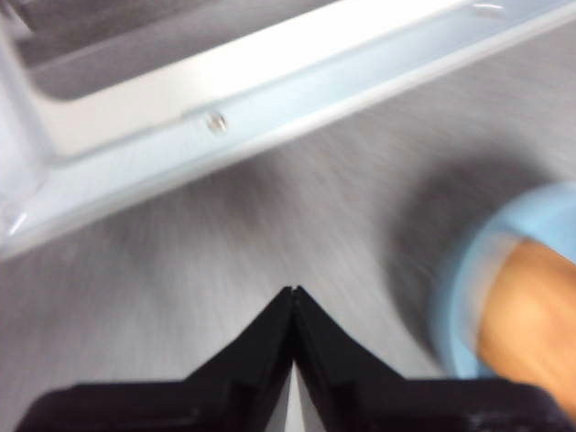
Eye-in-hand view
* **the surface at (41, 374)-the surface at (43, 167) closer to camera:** the surface at (43, 167)
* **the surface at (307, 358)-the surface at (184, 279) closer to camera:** the surface at (307, 358)
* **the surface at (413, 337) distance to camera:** 21 centimetres
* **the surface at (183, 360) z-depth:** 19 centimetres
